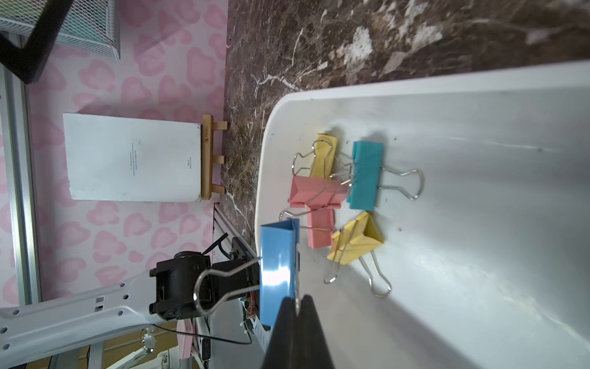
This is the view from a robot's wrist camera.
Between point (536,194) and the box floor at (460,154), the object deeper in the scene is the box floor at (460,154).
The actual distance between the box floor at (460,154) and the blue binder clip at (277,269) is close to five inches.
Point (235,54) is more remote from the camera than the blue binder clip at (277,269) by fifteen inches.
